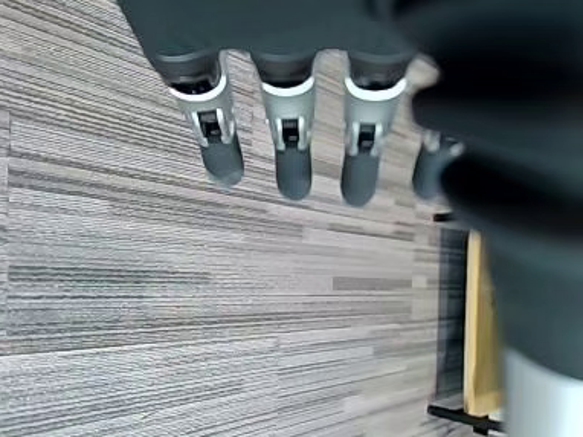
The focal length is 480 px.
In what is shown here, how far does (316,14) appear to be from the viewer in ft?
0.250

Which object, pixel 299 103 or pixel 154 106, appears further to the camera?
pixel 154 106

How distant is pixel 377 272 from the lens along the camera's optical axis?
1.070m

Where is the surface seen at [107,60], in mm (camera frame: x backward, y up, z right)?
(-687, 201, -233)

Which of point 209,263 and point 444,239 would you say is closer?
point 209,263

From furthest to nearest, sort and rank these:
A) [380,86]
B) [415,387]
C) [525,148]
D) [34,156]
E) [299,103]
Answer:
[415,387], [34,156], [299,103], [380,86], [525,148]

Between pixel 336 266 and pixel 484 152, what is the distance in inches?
36.19

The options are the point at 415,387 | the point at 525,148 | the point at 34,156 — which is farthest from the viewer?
the point at 415,387

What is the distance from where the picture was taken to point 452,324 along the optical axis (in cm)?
129.4

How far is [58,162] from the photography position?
2.109ft

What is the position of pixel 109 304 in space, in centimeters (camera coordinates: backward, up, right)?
(-67.5, -11.8, -24.1)

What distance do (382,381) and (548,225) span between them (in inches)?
43.14

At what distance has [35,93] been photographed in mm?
630

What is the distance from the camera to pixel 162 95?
736 mm

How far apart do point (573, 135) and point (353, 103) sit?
0.082 metres

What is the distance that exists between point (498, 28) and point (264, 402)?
0.865m

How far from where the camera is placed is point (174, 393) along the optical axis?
2.396ft

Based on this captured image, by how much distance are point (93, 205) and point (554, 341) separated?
0.667m

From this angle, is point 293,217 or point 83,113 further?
point 293,217

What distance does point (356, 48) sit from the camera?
8.5cm

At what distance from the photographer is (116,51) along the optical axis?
696 millimetres

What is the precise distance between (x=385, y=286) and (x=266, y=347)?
36.4 centimetres

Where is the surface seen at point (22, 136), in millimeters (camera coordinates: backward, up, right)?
(-618, 91, -306)
